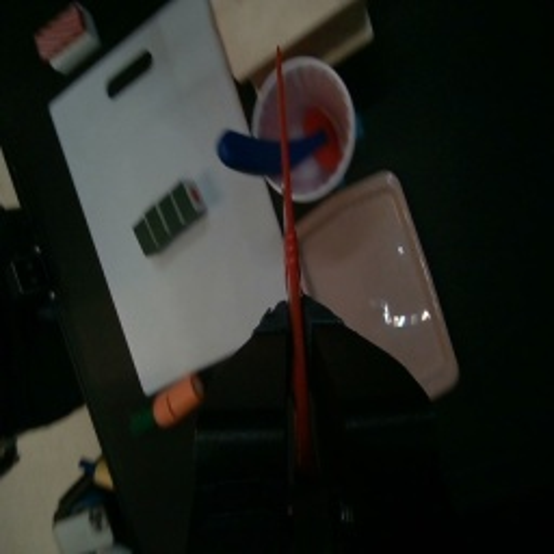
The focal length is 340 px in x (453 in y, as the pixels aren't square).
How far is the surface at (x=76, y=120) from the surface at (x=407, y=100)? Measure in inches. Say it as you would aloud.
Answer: eighteen inches
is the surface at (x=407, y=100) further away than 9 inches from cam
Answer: yes
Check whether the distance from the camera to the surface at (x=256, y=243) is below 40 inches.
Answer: yes
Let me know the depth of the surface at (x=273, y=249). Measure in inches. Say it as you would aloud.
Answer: eighteen inches
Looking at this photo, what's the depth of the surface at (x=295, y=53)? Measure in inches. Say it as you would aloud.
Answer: thirteen inches
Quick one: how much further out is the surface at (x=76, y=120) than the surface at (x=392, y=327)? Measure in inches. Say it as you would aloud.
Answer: three inches
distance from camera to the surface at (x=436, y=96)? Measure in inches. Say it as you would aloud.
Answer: sixteen inches
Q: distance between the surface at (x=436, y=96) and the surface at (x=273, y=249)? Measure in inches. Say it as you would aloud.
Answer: nine inches
